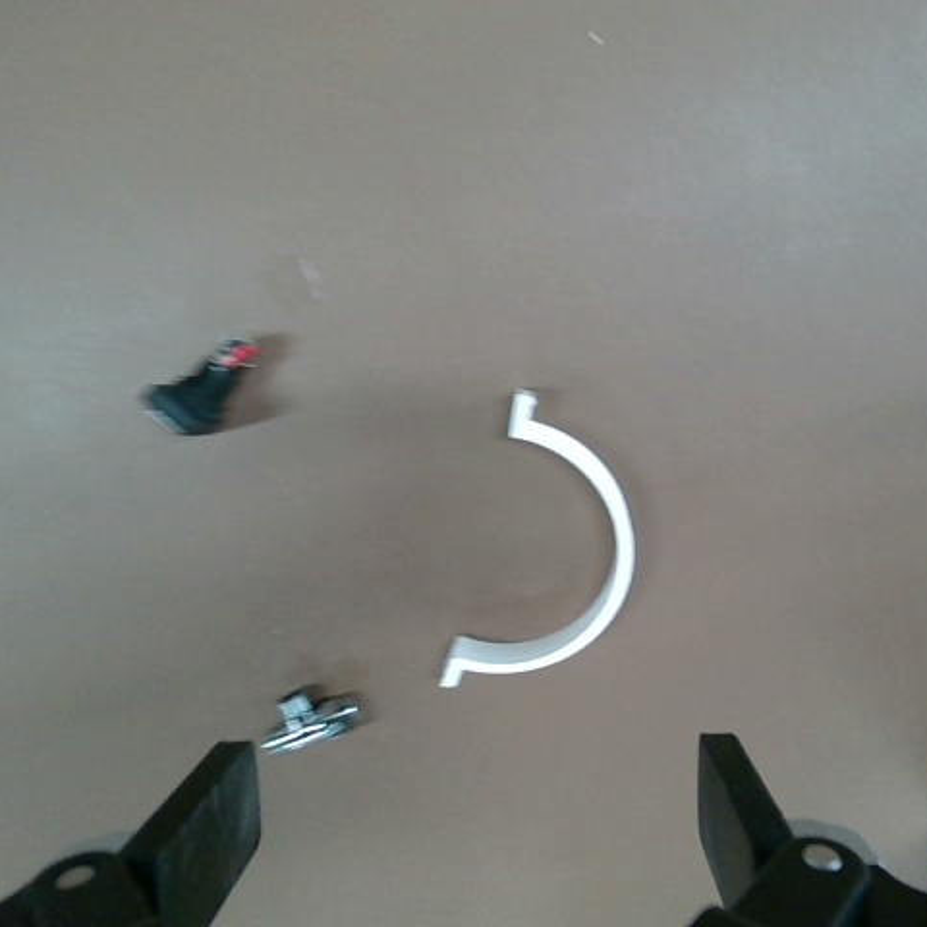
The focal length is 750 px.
Q1. Approach-axis distance from fingertips to the small black-and-red switch located at 203,394, please. No need to be exact. Reply in plain English.
A1. That'd be 266 mm.

Q2. Give me the side offset to the small black-and-red switch located at 203,394, measured from the fingertips. No need to be exact. Reply in plain English.
A2. My estimate is 175 mm to the left.

Q3. in my own camera frame should I move up or down so I'm pointing straight at the small black-and-red switch located at 203,394
Reply in plain English.
A3. Up, toward the small black-and-red switch located at 203,394.

